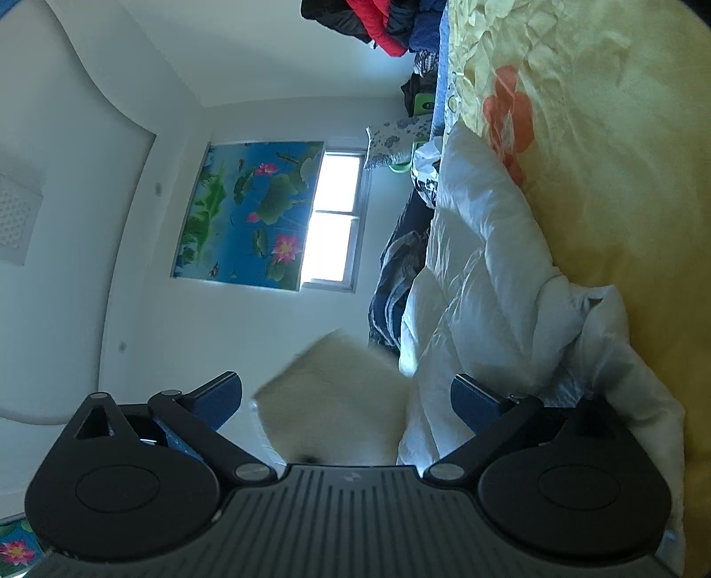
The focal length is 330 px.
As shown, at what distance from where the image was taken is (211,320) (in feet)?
7.794

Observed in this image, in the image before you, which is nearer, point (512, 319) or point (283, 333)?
point (512, 319)

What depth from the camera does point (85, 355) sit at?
1.985 metres

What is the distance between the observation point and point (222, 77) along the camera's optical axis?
225.8 cm

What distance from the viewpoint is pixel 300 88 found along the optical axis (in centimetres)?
240.9

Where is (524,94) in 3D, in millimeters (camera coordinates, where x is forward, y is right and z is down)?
(146, 100, -117)

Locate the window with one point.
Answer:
(333, 222)

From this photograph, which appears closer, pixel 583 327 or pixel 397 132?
pixel 583 327

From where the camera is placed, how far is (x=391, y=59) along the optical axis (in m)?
1.915

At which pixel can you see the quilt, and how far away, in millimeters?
[622,178], 73 millimeters

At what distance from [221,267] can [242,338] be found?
576 mm

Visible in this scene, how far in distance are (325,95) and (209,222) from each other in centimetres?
147.9

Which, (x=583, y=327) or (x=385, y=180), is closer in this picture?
(x=583, y=327)

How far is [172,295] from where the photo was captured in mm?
2456

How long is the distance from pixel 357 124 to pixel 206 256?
5.281ft

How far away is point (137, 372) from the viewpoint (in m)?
2.403

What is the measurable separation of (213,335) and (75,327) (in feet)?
3.869

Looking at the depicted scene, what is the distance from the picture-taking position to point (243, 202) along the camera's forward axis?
8.108 ft

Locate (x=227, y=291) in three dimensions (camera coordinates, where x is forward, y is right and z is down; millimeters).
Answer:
(2391, -940, -42)

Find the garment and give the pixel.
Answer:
[479, 267]
